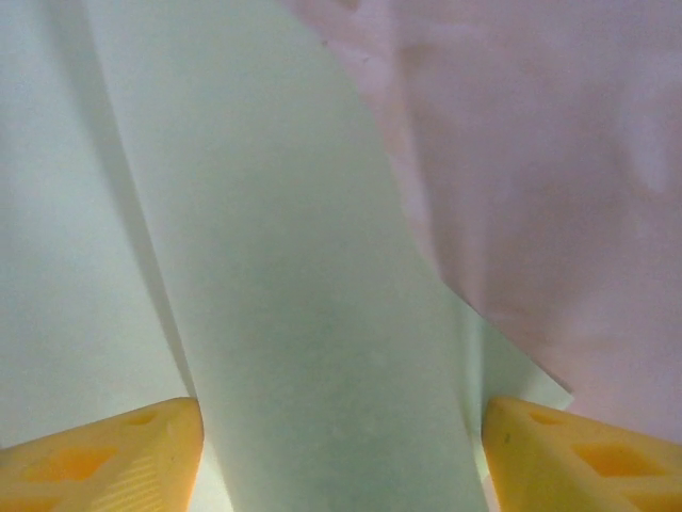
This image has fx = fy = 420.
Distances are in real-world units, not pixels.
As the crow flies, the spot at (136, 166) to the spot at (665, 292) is 0.117 m.
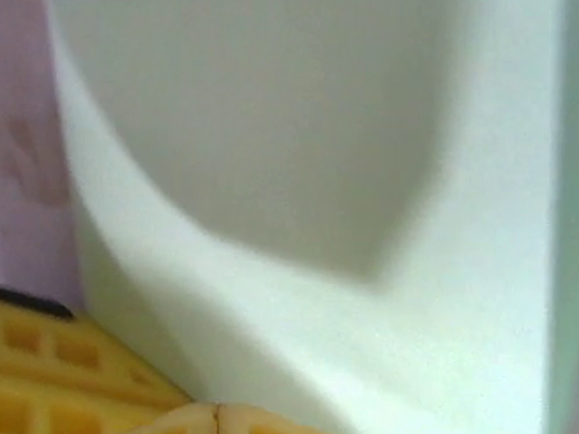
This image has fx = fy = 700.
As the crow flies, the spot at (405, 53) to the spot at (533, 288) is 0.038 m.
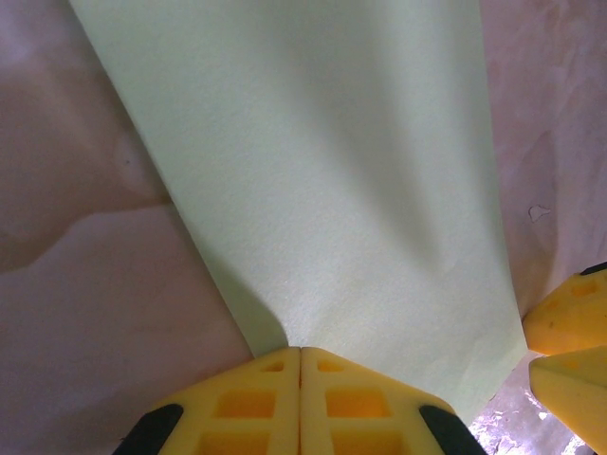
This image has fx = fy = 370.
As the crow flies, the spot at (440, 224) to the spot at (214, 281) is 0.071 m.
